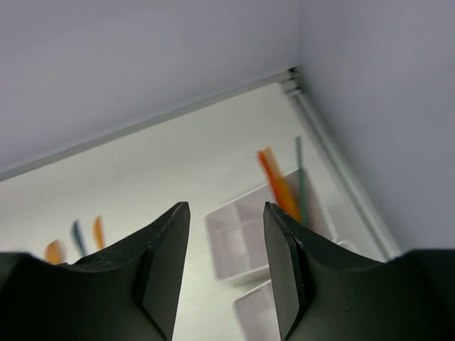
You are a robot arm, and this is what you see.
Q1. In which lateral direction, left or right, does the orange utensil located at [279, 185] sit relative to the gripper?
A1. right

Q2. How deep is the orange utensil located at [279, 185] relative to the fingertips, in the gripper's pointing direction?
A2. 5.0 inches

